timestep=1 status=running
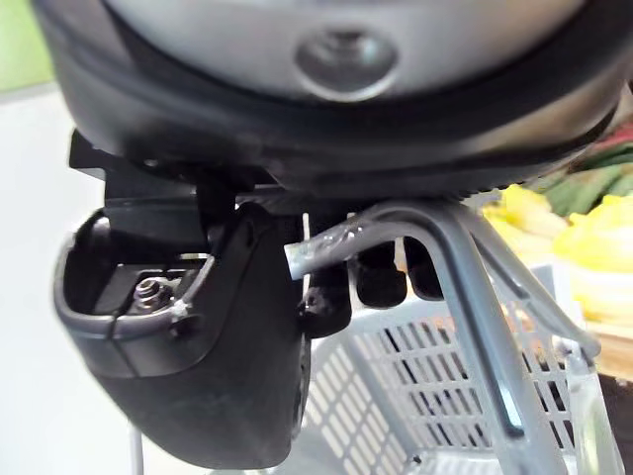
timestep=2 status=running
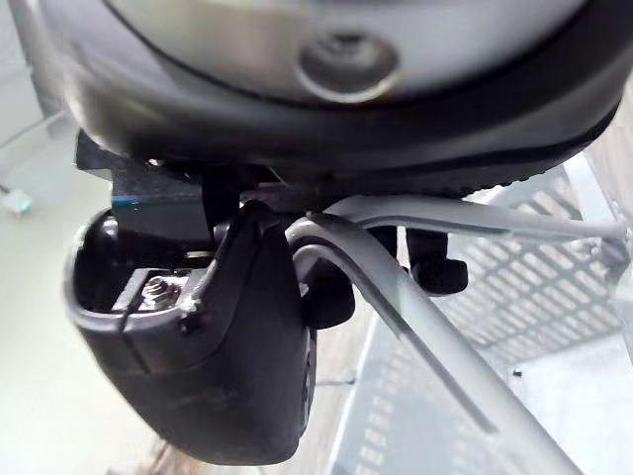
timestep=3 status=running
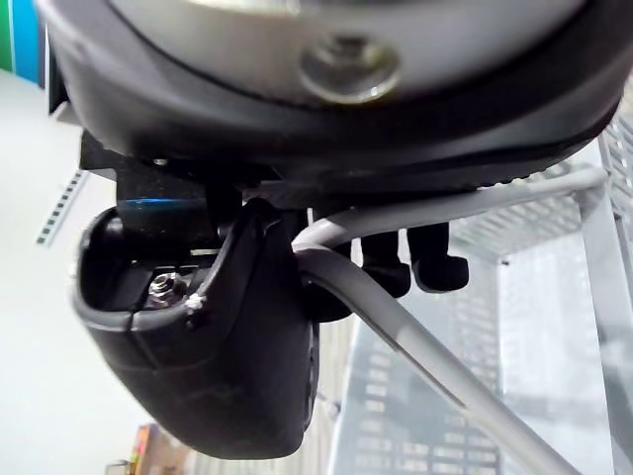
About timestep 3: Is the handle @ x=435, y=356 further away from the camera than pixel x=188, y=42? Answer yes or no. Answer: yes
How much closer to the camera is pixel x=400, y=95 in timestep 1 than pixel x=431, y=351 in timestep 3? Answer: 1.8 inches
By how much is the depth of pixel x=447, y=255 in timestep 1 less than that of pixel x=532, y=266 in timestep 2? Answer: 8.1 inches
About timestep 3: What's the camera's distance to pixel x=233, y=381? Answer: approx. 2.2 inches
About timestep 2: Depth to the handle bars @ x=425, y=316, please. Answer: approx. 2.9 inches
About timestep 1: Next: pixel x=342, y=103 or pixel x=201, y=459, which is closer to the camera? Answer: pixel x=342, y=103
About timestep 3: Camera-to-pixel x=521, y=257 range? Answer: approx. 14.4 inches
